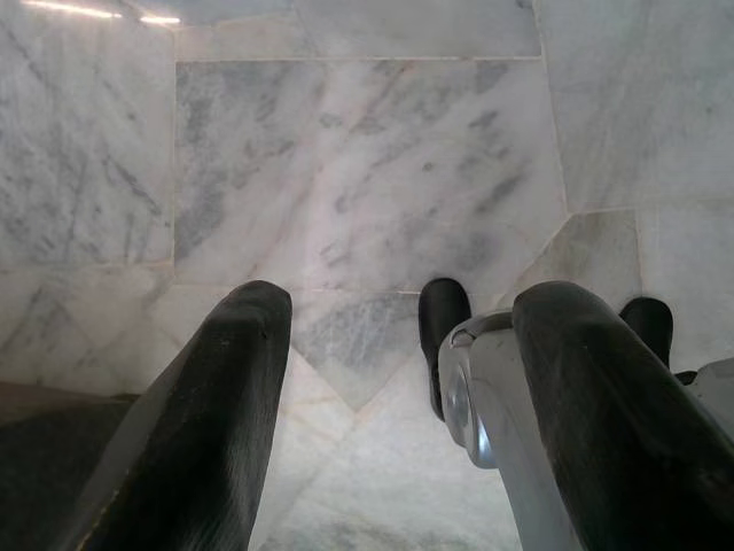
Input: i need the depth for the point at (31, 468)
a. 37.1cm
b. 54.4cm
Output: a. 37.1cm
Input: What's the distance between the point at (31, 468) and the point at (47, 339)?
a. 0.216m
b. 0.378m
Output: b. 0.378m
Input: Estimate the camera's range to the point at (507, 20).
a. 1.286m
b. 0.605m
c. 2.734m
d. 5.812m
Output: b. 0.605m
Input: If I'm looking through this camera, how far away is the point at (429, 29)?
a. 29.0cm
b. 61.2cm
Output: b. 61.2cm
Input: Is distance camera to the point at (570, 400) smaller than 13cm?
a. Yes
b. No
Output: a. Yes
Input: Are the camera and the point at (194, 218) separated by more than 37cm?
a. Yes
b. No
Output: a. Yes
